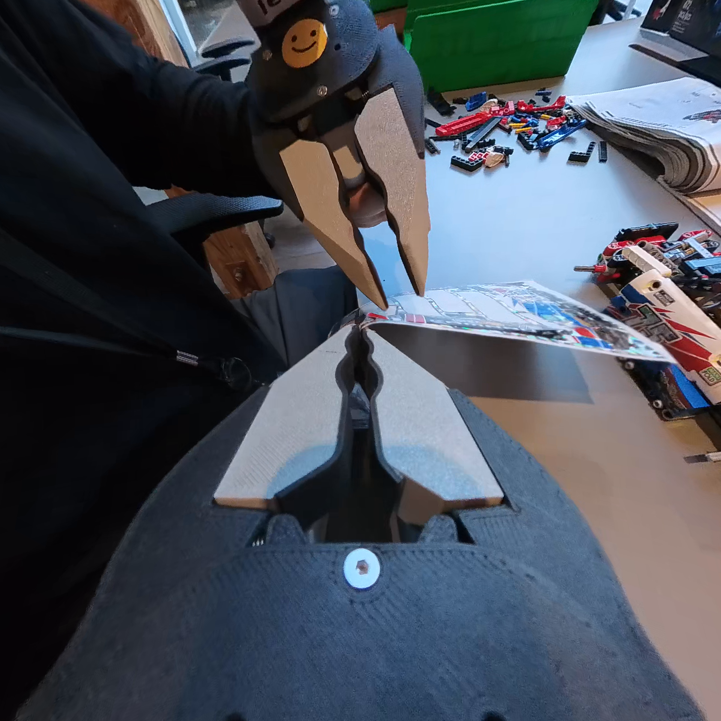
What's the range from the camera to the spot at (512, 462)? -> 73 millimetres.
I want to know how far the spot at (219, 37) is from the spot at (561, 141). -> 4261 millimetres.
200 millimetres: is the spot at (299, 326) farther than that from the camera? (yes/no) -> Yes.
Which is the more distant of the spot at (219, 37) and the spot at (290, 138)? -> The spot at (219, 37).
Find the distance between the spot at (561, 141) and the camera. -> 423 millimetres.
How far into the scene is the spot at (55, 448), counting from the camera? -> 156 millimetres.
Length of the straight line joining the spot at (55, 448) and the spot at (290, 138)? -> 203 millimetres.
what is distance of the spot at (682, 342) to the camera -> 198 millimetres.
